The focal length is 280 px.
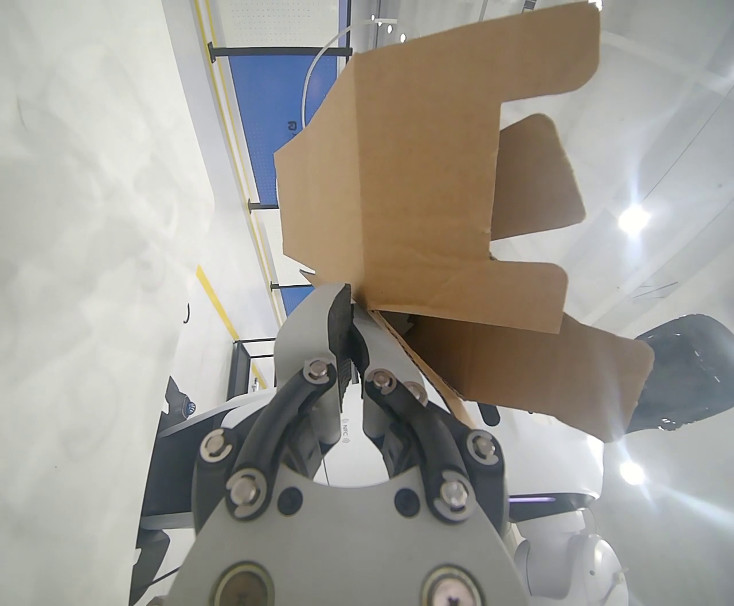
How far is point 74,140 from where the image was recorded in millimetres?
210

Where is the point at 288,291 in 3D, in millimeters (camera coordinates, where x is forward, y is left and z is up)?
(4556, 1030, 281)

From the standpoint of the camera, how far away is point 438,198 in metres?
0.102

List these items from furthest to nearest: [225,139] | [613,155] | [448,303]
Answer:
1. [613,155]
2. [225,139]
3. [448,303]

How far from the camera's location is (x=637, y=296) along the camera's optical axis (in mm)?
3469

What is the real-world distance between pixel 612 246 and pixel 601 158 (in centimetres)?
113.8

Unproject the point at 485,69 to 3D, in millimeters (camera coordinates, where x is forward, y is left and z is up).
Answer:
(86, -44, 79)

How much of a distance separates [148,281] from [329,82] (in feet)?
9.328

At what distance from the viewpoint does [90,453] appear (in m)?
0.216

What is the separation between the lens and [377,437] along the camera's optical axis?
3.52 inches

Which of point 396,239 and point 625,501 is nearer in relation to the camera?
point 396,239

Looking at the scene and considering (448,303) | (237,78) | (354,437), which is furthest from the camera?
(237,78)

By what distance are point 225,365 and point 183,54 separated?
227.1 cm

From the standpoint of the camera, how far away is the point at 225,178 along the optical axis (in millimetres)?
2475

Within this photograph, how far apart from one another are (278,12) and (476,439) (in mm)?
3025

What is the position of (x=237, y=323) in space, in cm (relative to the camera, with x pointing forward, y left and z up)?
(258.1, 107.5, -14.3)

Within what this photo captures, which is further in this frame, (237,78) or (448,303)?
(237,78)

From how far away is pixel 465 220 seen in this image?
10.1 centimetres

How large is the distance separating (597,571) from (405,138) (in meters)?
0.525

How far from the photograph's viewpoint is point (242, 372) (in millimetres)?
2439

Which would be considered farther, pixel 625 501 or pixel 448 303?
pixel 625 501

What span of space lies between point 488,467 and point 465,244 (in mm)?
74

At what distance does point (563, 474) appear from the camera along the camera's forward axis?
13.65 inches
